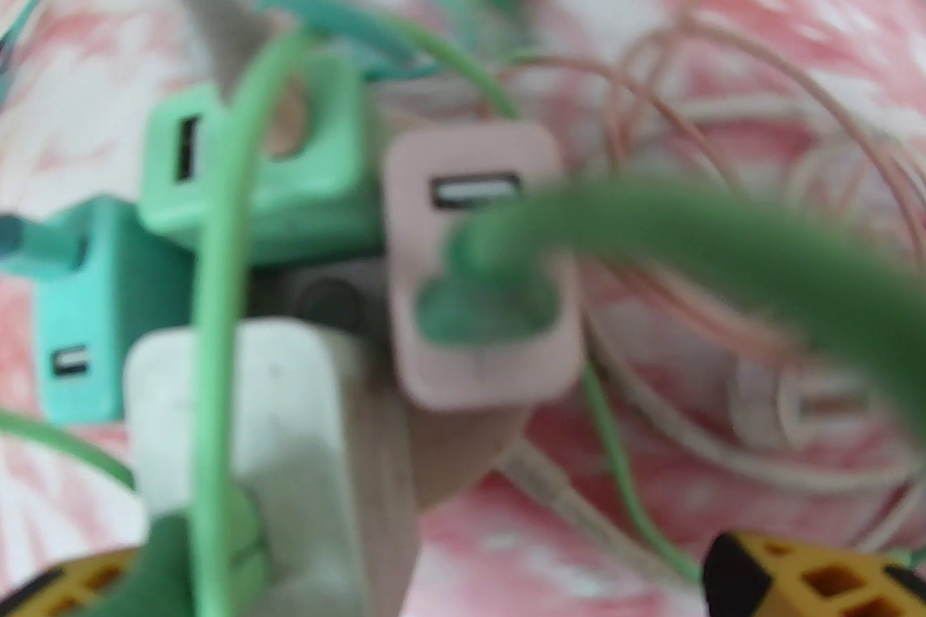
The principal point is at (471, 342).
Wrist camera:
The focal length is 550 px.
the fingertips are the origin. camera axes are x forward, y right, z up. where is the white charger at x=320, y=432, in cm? -2.9, -2.0, 3.5
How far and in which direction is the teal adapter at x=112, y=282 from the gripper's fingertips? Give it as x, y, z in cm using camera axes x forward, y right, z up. -1.4, -6.3, 5.4
